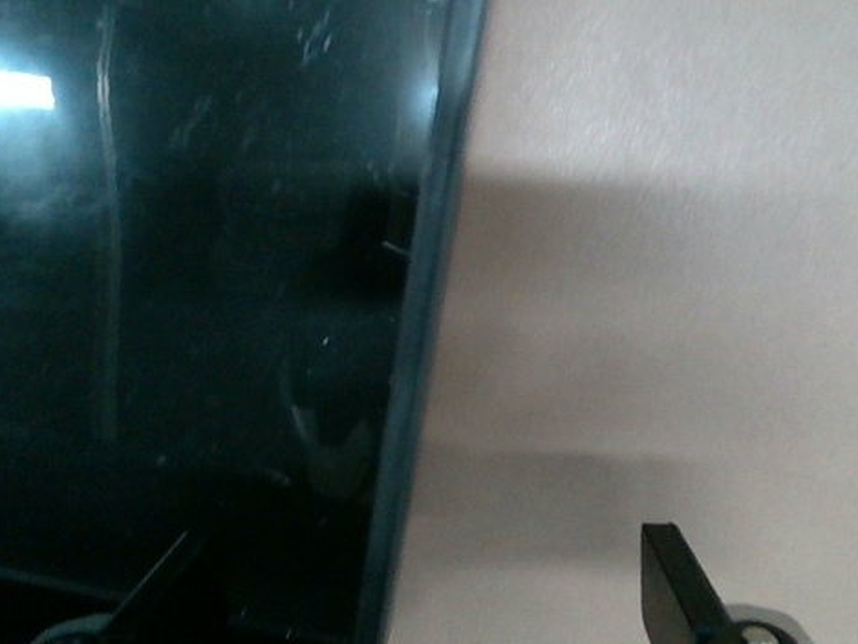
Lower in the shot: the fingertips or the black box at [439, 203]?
The fingertips.
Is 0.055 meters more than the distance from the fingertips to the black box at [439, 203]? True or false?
False.
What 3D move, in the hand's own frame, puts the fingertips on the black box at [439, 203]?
0.001 meters to the right, 0.077 meters up, 0.016 meters forward.
